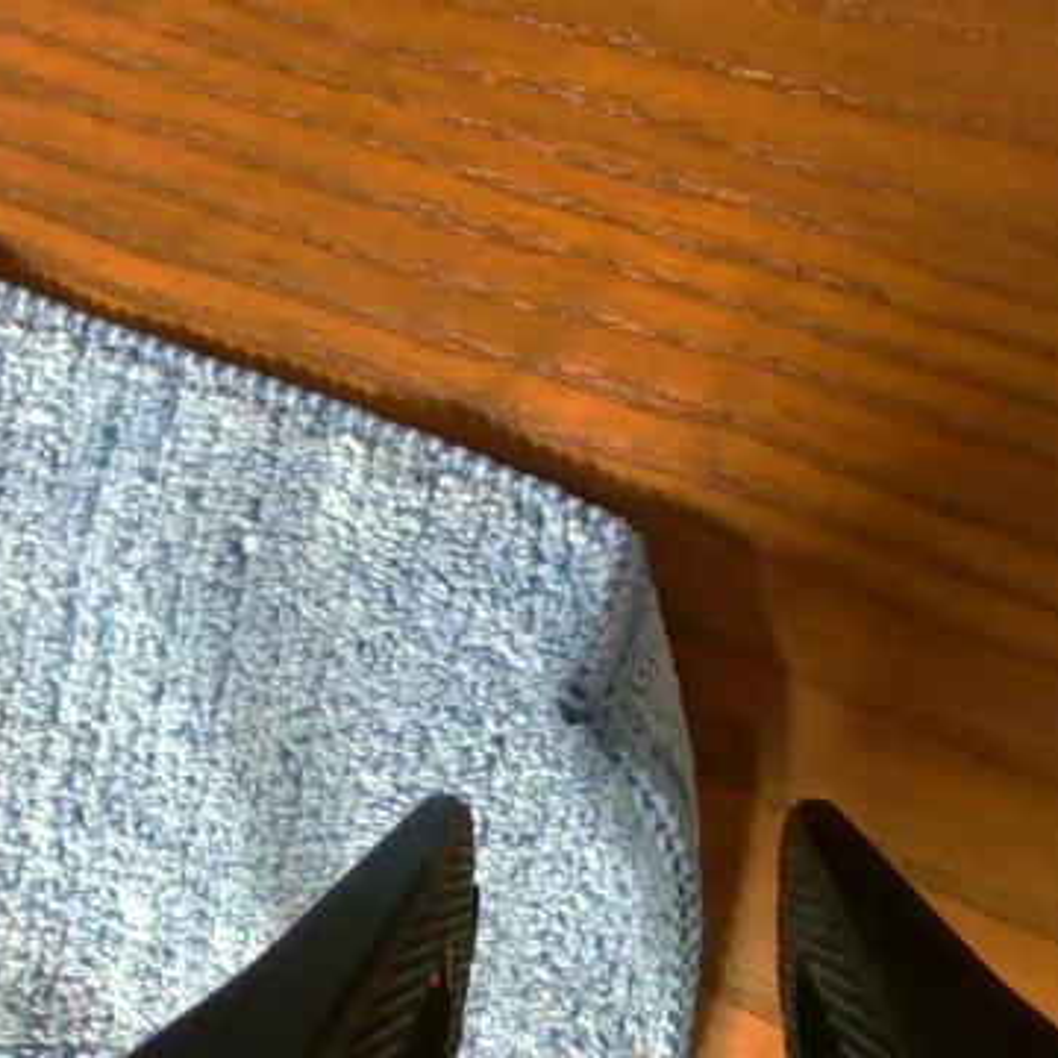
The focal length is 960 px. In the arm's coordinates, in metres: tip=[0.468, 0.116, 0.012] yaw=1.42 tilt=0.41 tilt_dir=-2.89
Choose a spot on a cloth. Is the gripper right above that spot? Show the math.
Cloth: pixel (133, 615)
Spot straight below the gripper: (637, 836)
Offset right in the picture ≈ -0.068 m
Offset up in the picture ≈ 0.021 m
Picture right, in the arm's axes = (cos(yaw), sin(yaw)) = (cos(1.42), sin(1.42)) = (0.150, 0.989)
Picture up, in the arm's axes = (-sin(yaw), cos(yaw)) = (-0.989, 0.150)
Move = offset right × picture right + offset up × picture up = -0.068 × (0.150, 0.989) + 0.021 × (-0.989, 0.150) = (-0.031, -0.064) m
New position = tip + move = (0.468, 0.116) + (-0.031, -0.064) = (0.437, 0.052) m
Length of the move = √((-0.031)² + (-0.064)²) = 0.071 m
Lined up (within 0.02 m)? 0.071 ≥ 0.02, so no
